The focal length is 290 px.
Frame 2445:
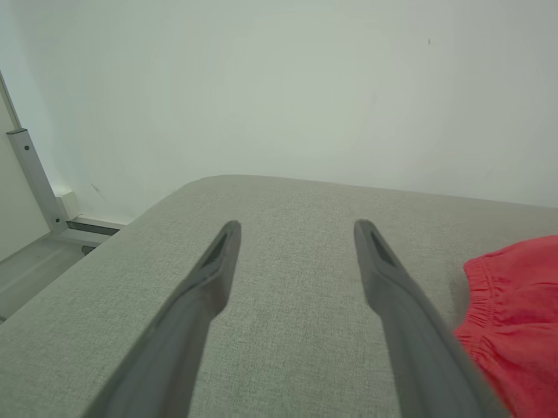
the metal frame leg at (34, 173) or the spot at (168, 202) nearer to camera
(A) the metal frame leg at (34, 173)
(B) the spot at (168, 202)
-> (B)
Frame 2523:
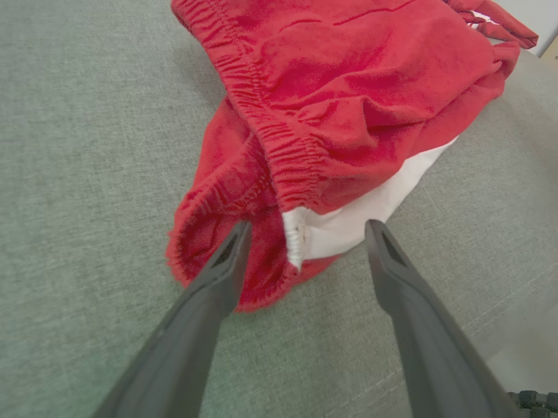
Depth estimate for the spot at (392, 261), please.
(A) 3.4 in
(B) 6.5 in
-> (A)
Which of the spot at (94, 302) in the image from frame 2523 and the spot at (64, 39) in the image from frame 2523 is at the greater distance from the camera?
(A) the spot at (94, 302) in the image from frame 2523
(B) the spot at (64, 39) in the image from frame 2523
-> (B)
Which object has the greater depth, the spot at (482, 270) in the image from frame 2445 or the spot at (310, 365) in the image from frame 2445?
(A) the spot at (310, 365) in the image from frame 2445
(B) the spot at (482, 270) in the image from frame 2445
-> (B)
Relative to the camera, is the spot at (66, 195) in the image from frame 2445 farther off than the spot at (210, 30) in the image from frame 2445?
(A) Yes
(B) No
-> (A)
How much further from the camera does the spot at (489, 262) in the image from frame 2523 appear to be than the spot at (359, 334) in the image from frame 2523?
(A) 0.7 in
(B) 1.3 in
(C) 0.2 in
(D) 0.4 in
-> (B)
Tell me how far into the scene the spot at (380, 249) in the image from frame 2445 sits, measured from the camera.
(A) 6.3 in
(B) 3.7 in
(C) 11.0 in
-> (B)
